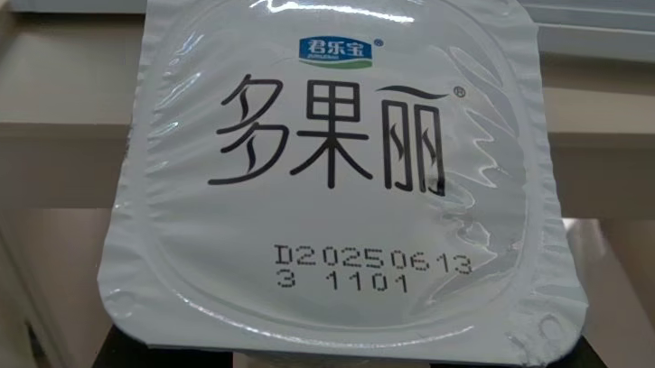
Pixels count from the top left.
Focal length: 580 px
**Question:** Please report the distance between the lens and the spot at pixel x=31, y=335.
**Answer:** 78.2 cm

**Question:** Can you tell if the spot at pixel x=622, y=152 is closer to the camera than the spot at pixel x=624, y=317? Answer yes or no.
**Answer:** yes

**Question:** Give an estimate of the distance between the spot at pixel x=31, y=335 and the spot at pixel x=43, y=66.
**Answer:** 46.7 cm

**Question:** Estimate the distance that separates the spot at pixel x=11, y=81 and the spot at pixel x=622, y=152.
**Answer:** 48.6 cm

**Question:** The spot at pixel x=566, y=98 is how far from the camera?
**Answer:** 48.5 cm

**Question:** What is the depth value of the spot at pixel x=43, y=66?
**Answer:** 47.9 cm

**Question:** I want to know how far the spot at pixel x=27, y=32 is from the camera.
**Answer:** 51.6 cm

